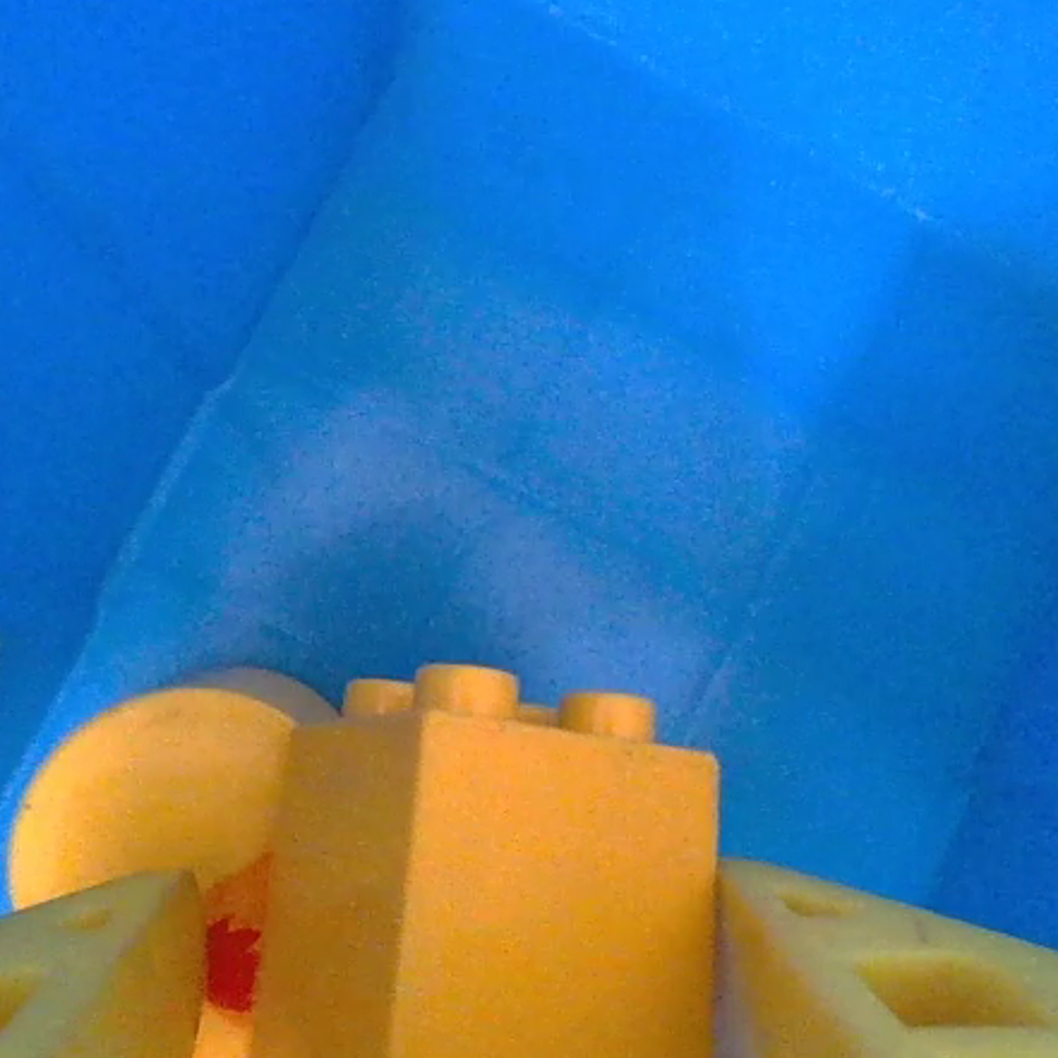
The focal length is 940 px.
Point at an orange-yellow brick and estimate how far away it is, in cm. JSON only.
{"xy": [495, 917], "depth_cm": 7.5}
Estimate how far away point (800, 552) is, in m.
0.140
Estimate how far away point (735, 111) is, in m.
0.141
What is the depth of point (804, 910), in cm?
8.0
